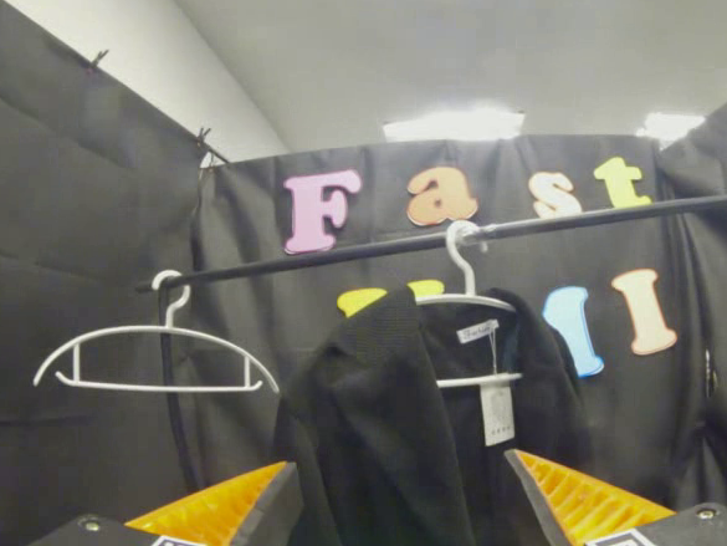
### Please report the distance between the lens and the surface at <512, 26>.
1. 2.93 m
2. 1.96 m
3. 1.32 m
2

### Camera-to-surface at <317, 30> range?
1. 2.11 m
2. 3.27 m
1

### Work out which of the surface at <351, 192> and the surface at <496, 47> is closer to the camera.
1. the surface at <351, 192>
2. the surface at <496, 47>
1

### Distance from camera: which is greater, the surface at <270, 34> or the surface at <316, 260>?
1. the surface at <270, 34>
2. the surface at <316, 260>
1

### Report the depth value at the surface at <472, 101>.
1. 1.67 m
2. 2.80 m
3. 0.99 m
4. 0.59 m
2

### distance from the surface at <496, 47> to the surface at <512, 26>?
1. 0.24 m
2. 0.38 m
1

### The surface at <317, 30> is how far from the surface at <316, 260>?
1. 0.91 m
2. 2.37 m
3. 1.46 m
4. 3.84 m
2

